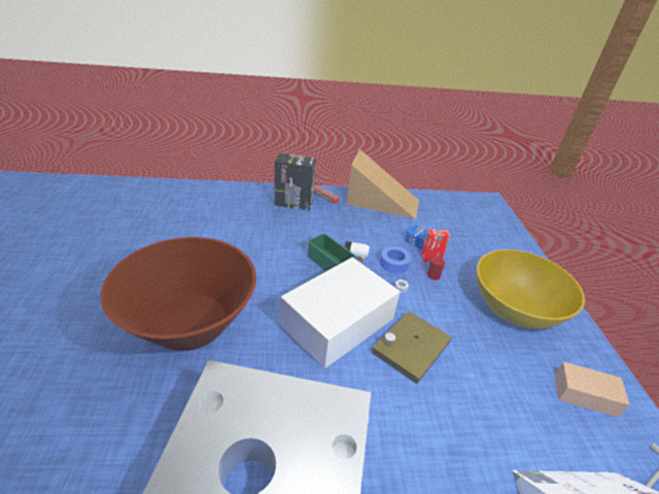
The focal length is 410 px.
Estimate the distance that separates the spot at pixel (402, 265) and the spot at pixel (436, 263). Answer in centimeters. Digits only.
5.5
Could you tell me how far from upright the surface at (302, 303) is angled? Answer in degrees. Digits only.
90
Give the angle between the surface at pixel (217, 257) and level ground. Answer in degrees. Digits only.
61
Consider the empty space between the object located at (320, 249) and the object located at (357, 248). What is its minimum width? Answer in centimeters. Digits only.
1.5
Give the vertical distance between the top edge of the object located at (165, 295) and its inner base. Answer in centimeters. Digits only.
7.3
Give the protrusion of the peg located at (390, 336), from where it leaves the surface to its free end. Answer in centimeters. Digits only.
1.3
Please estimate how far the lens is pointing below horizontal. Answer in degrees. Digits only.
38
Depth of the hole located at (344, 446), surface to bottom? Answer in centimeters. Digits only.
1.6
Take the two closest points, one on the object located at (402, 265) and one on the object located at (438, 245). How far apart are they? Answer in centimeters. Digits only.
2.7
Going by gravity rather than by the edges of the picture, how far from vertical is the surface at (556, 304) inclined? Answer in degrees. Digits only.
40
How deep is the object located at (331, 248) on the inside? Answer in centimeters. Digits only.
3.1
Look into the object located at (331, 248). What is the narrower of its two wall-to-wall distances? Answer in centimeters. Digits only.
3.5
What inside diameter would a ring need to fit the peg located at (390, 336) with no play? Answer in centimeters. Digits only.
1.3
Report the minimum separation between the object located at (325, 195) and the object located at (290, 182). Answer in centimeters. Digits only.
2.1
